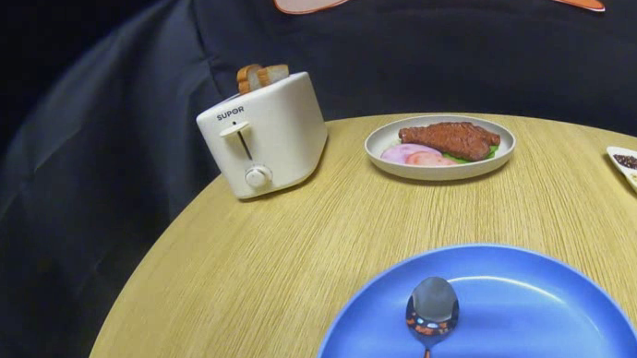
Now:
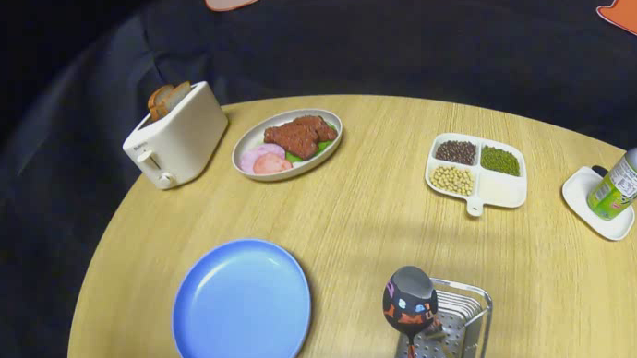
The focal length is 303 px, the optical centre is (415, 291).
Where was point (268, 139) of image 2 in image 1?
[407, 140]
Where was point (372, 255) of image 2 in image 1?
[634, 264]
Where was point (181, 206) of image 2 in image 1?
[281, 218]
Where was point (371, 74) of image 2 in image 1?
[483, 97]
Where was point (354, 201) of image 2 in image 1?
[573, 206]
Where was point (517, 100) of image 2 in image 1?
[625, 123]
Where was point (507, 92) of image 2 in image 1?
[616, 116]
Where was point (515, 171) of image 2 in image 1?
out of view
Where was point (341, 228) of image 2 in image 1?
[580, 234]
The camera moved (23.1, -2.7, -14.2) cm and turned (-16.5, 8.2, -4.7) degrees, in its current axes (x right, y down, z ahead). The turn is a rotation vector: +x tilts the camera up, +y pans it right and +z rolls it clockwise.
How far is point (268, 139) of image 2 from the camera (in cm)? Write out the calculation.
Same point in image 1: (407, 140)
Lens distortion: too large to triangulate
Estimated depth ≈ 42.8 cm
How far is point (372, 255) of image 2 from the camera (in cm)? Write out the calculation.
Same point in image 1: (634, 264)
Lens distortion: too large to triangulate
Estimated depth ≈ 38.0 cm
